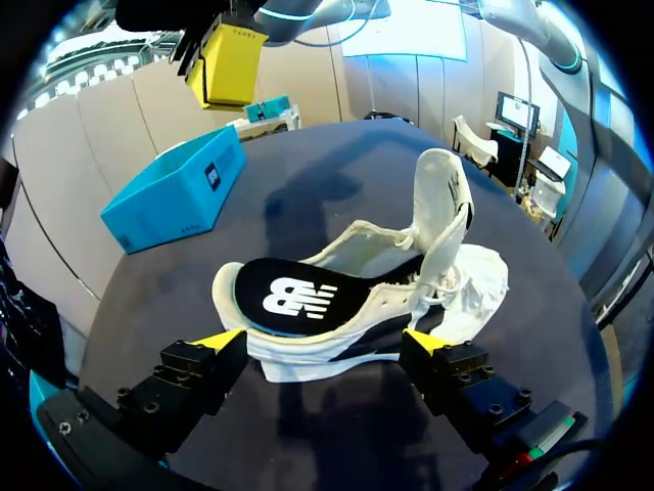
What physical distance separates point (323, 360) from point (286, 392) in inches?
2.90

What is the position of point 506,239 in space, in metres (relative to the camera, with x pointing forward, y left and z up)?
(0.263, -0.299, 0.018)

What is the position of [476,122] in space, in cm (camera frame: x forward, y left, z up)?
(162.4, -167.1, 141.5)

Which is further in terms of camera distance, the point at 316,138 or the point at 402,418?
the point at 316,138

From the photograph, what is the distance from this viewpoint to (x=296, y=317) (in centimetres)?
14.2

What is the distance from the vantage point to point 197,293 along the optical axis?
27.8cm

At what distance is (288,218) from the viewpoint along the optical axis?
0.37 metres

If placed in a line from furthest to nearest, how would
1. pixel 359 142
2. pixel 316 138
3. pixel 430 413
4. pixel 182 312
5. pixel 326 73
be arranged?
1. pixel 326 73
2. pixel 316 138
3. pixel 359 142
4. pixel 182 312
5. pixel 430 413

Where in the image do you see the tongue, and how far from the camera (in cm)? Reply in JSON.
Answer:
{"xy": [444, 220], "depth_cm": 12.1}

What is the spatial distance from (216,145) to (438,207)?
50.0 cm

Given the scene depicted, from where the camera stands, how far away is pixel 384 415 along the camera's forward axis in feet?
0.49

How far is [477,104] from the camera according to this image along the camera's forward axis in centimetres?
147.9

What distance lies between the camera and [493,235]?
0.28 metres

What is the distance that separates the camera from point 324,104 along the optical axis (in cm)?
184.5

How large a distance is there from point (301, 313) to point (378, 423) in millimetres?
129

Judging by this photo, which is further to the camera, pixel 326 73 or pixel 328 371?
pixel 326 73

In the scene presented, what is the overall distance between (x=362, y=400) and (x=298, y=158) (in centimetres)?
58.3

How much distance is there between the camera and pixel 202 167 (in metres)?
0.36
